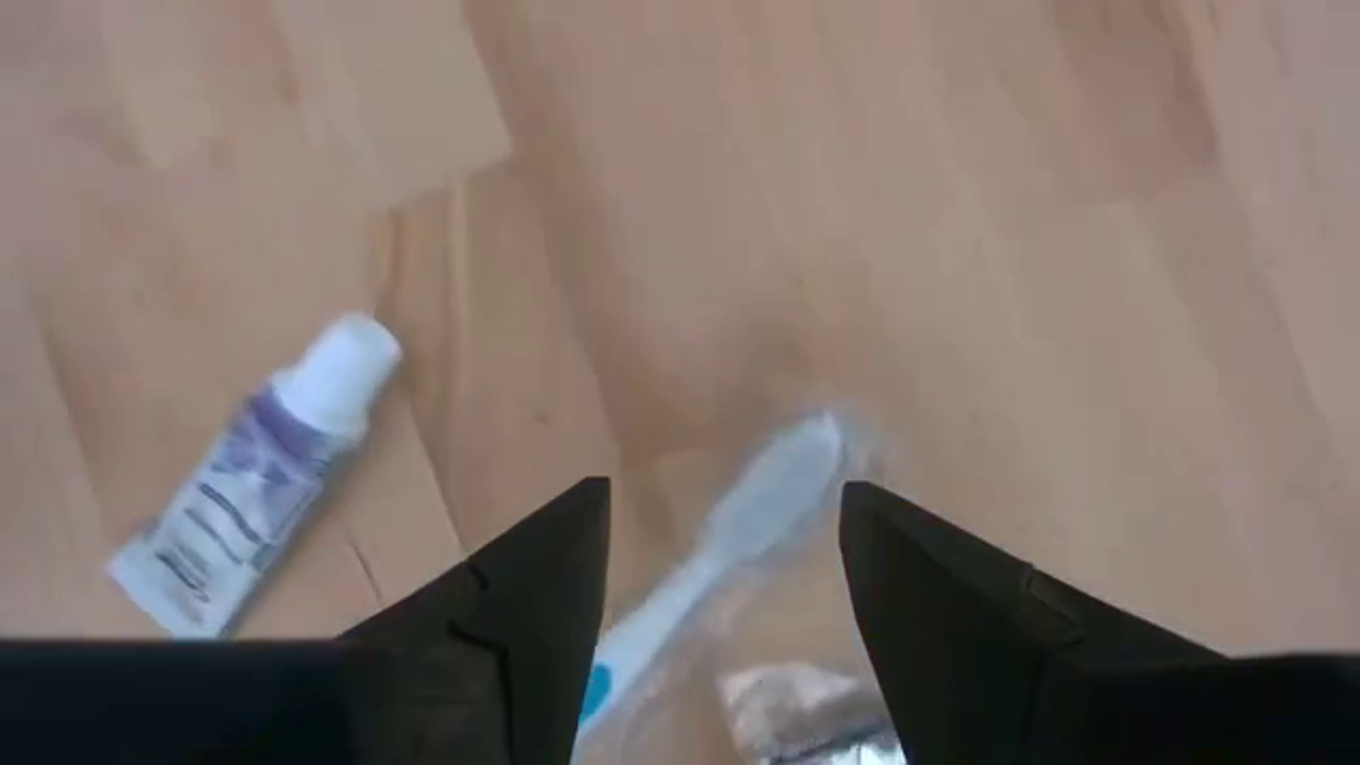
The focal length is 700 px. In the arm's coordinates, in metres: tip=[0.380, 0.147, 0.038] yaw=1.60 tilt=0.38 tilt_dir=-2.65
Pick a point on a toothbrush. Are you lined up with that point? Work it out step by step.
Toothbrush: at (776, 498)
Where the gripper would land: (756, 471)
Error right in the picture ≈ 0.005 m
Error up in the picture ≈ -0.005 m
Picture right, in the arm's axes = (cos(yaw), sin(yaw)) = (cos(1.60), sin(1.60)) = (-0.029, 1.000)
Picture up, in the arm's axes = (-sin(yaw), cos(yaw)) = (-1.000, -0.029)
Move = error right × picture right + error up × picture up = 0.005 × (-0.029, 1.000) + (-0.005) × (-1.000, -0.029) = (0.005, 0.005) m
Target = tip + move = (0.380, 0.147) + (0.005, 0.005) = (0.385, 0.152) m
Distance to move = √(0.005² + 0.005²) = 0.007 m
Lined up (within 0.02 m)? 0.007 < 0.02, so yes
